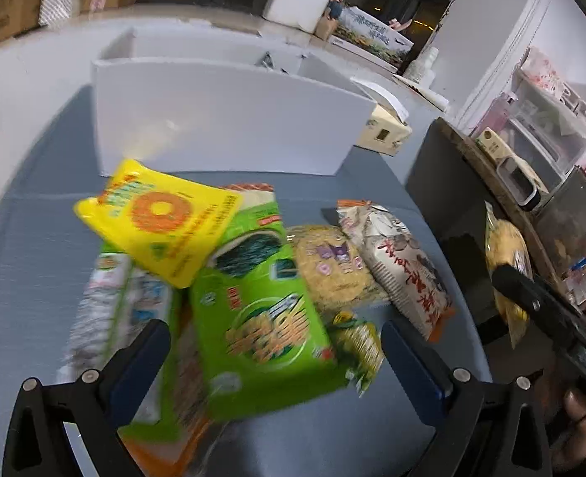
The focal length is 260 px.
1. In this picture, how far from the camera is the surface at <368, 221>? A rough figure will do.
Roughly 24 centimeters
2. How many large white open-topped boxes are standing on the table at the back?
There is one large white open-topped box on the table.
3. Between the green-white packet at pixel <115, 303> and the white box at pixel <220, 128>, what's the distance? A rough figure will do.
Roughly 17 centimeters
4. distance camera the green snack bag at pixel <257, 325>
A rough figure will do.
Roughly 14 centimeters
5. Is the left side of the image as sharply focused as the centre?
No, the left side of the image appears noticeably blurrier than the centre.
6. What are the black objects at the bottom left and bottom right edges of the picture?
Robotic gripper fingers
7. How far off is the yellow sunflower-seed bag at pixel <161, 220> from the green snack bag at pixel <257, 325>? A rough figure will do.
Roughly 10 centimeters
